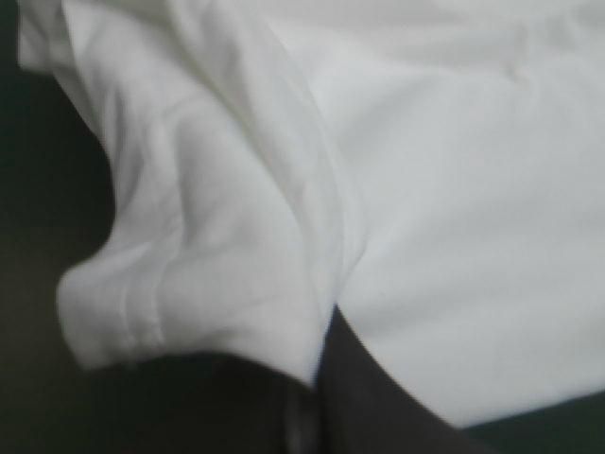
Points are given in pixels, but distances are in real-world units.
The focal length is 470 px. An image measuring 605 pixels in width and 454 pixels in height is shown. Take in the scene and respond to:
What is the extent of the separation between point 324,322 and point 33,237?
182mm

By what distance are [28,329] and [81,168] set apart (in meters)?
0.080

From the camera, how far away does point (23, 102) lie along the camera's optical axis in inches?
8.84

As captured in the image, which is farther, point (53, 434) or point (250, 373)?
point (53, 434)

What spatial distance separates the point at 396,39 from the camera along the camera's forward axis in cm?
25.3

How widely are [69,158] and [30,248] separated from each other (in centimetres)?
4.6

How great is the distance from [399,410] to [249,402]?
2.2cm

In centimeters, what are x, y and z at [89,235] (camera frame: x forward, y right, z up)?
(22.8, -10.1, -1.6)

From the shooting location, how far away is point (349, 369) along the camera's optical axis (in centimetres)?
8.2

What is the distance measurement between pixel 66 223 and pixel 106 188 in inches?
0.97

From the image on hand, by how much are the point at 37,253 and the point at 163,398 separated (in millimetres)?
93

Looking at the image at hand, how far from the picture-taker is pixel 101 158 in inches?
9.04

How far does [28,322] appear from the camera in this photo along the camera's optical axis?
0.223 metres

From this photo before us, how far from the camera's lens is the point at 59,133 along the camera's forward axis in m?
0.227

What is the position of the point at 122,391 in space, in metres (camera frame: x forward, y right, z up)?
(0.228, -0.085, -0.091)

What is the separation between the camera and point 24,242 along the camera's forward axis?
224 mm

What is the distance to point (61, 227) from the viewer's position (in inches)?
8.90

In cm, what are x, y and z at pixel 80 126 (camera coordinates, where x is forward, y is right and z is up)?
(22.9, -10.6, 3.8)

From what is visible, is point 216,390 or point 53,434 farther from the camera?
point 53,434

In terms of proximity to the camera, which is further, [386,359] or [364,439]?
[386,359]

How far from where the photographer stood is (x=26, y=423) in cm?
22.2
